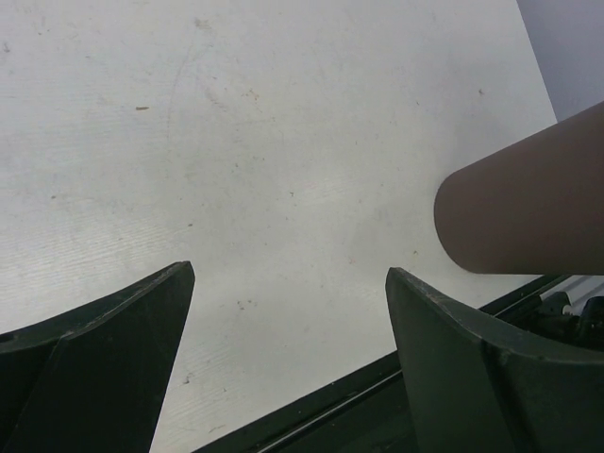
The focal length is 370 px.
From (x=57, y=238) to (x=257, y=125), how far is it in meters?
0.236

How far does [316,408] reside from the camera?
1.357 ft

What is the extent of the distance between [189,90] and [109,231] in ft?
0.577

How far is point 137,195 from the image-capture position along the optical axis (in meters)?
0.369

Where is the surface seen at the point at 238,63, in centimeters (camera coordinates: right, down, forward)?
(-7.3, -19.7, 43.7)

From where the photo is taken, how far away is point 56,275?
0.331 metres

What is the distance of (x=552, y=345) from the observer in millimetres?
75

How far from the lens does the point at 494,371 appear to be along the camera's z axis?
0.067 metres

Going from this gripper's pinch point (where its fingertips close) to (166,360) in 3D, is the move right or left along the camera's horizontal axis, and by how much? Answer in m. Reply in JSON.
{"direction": "left", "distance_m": 0.040}

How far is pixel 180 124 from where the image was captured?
39.7 centimetres

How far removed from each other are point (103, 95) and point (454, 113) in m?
0.484

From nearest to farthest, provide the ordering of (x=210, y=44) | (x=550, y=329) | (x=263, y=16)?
(x=210, y=44)
(x=263, y=16)
(x=550, y=329)

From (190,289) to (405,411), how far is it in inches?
15.76

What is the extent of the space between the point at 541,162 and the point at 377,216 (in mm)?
188

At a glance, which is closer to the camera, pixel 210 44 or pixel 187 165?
pixel 187 165

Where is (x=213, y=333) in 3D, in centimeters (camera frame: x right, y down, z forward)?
(-8.8, 10.5, 37.9)

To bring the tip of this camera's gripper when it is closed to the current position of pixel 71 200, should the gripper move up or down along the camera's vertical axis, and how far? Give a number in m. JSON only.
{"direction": "up", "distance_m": 0.045}

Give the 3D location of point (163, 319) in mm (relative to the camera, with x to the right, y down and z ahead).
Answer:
(-45, 29, 122)

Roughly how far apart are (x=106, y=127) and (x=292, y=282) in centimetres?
25.1

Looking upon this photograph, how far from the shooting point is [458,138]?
0.567m

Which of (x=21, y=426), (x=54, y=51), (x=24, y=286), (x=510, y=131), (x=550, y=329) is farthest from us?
(x=510, y=131)

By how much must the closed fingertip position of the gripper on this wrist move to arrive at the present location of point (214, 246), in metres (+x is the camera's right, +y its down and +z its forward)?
(-0.085, 0.000, 0.243)

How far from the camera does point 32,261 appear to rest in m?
0.325

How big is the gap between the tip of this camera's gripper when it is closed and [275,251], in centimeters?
27.1

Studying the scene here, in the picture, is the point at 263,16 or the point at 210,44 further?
the point at 263,16

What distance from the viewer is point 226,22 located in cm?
43.9

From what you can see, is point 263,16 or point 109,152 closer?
point 109,152
